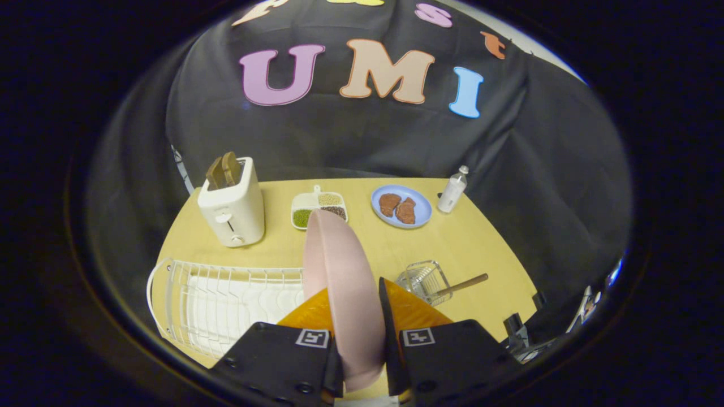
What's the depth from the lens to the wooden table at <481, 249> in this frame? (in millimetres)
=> 517 millimetres.
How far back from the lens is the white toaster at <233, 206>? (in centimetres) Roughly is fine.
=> 29 centimetres.
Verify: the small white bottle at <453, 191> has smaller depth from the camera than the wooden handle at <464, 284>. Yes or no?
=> No.
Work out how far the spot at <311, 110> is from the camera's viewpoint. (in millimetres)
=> 556 millimetres.
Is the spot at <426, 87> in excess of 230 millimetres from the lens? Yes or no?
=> Yes.
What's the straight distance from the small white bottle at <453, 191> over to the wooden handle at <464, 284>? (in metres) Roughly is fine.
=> 0.41 metres.
